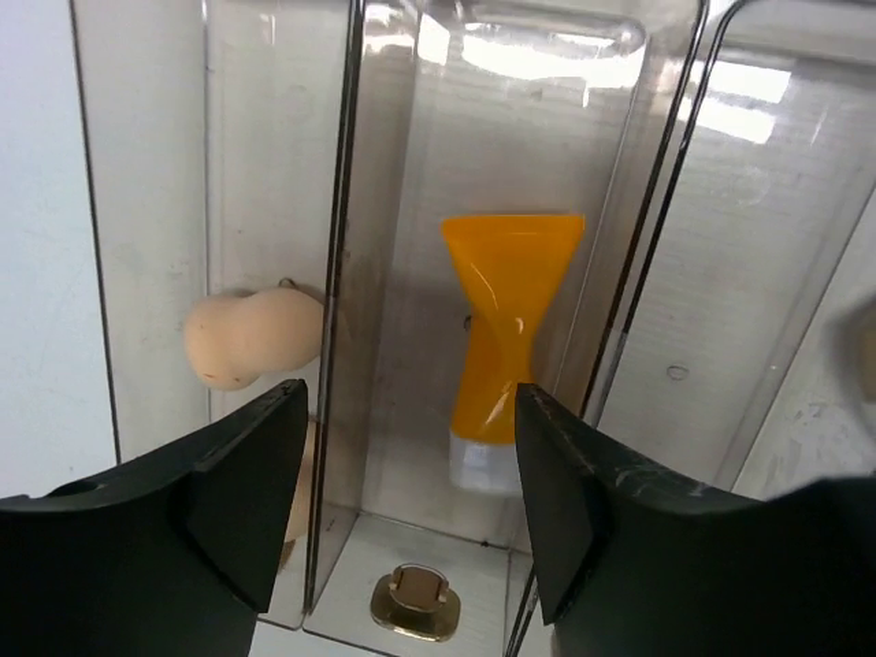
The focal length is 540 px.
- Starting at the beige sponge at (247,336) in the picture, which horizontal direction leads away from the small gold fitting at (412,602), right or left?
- Left.
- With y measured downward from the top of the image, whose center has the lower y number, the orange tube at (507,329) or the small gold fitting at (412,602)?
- The orange tube.
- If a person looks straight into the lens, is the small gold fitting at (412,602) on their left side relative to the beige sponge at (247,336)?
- Yes.
